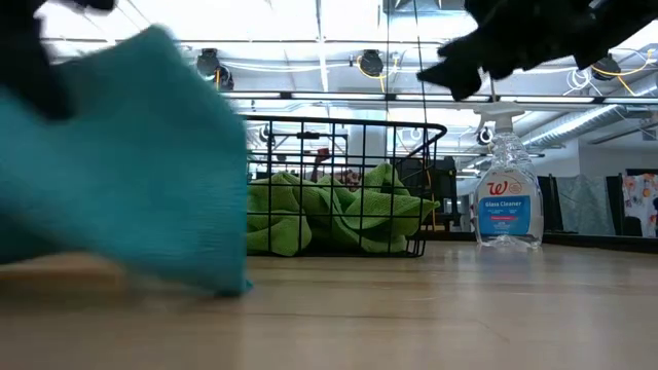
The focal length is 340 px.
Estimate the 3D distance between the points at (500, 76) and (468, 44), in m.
0.088
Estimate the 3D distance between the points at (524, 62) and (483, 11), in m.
0.084
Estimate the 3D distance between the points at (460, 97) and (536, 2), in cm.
16.2
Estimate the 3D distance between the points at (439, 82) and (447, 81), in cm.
1.2
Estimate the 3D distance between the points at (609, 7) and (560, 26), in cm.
15.1
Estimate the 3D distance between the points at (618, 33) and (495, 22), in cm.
17.9
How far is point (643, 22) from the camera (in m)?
0.371
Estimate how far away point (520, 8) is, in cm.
37.1
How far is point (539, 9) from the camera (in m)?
0.306
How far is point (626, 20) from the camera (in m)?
0.375
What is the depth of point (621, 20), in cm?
37.7
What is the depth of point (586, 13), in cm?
38.3
